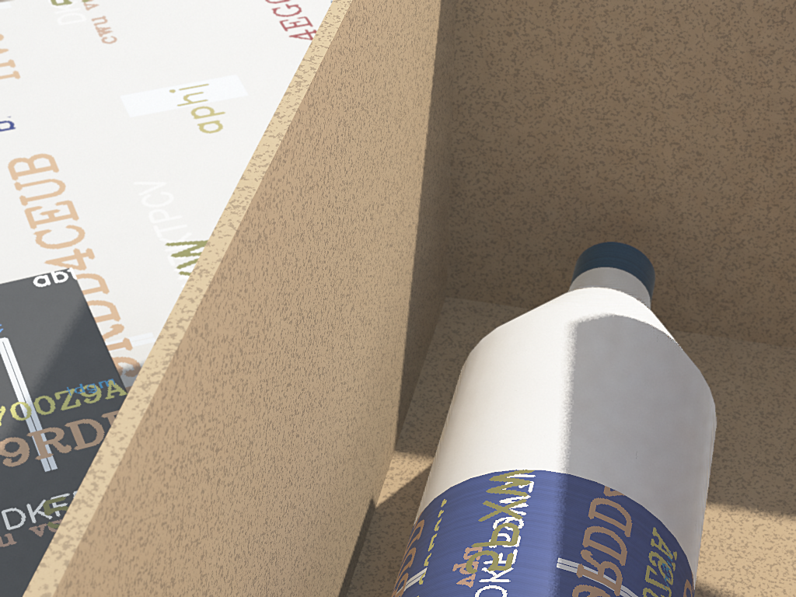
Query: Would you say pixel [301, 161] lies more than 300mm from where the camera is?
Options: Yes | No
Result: Yes
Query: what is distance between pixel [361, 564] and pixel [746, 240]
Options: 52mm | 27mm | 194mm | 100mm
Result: 194mm
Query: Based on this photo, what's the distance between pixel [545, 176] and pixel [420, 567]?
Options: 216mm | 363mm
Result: 216mm
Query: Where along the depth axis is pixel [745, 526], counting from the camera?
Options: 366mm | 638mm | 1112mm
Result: 638mm
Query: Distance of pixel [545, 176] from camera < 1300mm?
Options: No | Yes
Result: Yes
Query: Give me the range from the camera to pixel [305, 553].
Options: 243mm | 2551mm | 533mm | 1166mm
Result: 533mm
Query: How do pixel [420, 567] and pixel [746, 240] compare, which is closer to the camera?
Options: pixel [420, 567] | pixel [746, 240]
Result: pixel [420, 567]
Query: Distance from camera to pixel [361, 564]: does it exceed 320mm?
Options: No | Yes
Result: Yes
